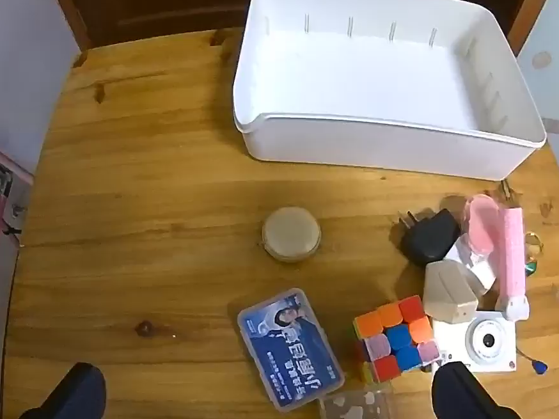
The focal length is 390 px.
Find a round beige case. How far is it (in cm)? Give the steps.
Position in the image: (292, 234)
Endpoints: (261, 234), (321, 234)
Apparent size = 321 - 261 = 60 px
Real size ≈ 5.3 cm
Depth = focal length · real size / apparent size = 390 · 5.3 / 60 = 34.5 cm
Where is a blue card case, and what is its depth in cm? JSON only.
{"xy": [289, 349], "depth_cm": 29.5}
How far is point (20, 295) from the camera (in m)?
0.354
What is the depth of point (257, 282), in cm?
35.0
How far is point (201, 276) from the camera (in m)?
0.354
